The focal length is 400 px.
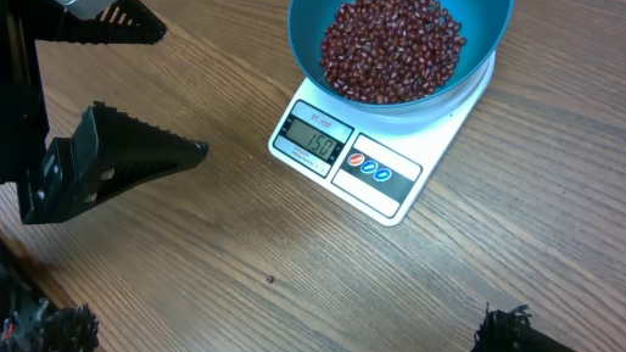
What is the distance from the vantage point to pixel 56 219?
0.565 feet

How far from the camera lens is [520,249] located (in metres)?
0.34

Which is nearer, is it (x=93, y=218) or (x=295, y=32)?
(x=295, y=32)

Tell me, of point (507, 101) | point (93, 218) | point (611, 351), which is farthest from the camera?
point (93, 218)

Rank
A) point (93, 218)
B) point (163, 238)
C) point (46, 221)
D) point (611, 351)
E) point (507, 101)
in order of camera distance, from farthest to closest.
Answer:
1. point (93, 218)
2. point (163, 238)
3. point (507, 101)
4. point (611, 351)
5. point (46, 221)

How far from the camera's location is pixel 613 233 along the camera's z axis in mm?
330

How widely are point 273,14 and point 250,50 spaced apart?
50 mm

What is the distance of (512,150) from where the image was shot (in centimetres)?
36.2

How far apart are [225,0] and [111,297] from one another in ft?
1.24

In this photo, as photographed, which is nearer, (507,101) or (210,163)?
(507,101)

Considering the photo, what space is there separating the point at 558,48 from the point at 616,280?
205 mm

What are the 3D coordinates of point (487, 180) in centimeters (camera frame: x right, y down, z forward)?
(15.5, 0.5, 36.2)

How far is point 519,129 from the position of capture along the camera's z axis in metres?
0.36

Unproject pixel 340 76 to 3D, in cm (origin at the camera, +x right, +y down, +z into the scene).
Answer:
(2.3, -8.7, 35.0)

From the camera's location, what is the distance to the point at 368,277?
37.0 cm

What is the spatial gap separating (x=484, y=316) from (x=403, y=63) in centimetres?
22.5

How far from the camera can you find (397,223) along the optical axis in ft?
1.19

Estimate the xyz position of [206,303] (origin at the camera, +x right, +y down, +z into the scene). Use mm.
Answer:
(-112, 134, 405)

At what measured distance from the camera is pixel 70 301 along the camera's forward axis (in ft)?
1.47

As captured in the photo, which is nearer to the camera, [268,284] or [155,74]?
[268,284]

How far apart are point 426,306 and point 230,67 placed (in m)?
0.33

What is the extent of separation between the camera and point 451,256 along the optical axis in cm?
35.6

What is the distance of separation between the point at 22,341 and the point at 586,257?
0.38 meters
